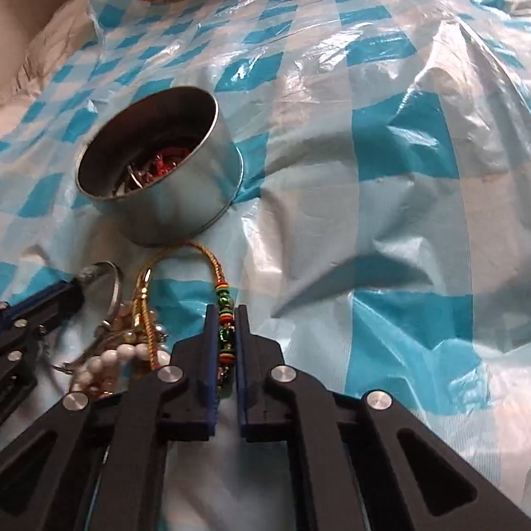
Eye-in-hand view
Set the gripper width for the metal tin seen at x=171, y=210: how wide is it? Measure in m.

About 0.081 m across.

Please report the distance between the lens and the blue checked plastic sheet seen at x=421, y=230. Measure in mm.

The camera is 113 mm from the blue checked plastic sheet seen at x=421, y=230.

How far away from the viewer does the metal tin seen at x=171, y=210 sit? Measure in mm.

About 159 mm from the camera.

